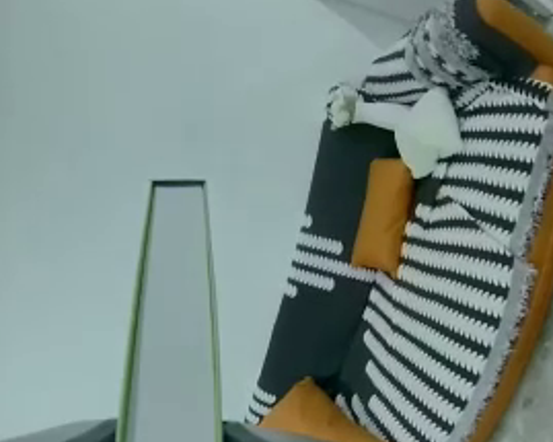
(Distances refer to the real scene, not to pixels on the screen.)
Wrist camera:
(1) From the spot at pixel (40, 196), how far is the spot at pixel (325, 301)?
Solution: About 117.8 cm
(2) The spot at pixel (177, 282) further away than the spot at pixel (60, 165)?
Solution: No
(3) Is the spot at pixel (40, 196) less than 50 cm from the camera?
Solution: No
